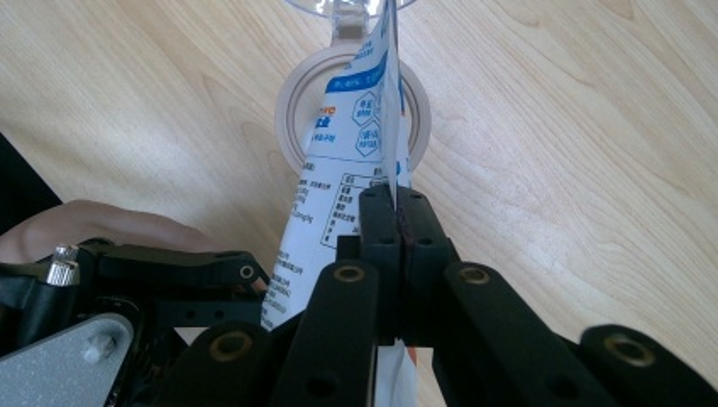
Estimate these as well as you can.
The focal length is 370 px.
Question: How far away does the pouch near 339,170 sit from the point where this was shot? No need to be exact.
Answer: Somewhere near 14 centimetres.

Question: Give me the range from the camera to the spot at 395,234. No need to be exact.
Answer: Estimated at 9 centimetres.

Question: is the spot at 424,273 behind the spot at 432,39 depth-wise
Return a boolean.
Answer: false

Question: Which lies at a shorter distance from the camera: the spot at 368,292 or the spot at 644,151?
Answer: I'd say the spot at 368,292.

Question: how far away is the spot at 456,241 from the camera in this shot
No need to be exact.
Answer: It's about 28 centimetres away.

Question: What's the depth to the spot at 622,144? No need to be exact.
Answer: 29 centimetres, roughly.

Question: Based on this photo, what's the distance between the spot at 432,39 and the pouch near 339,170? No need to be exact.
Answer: 19 centimetres or so.

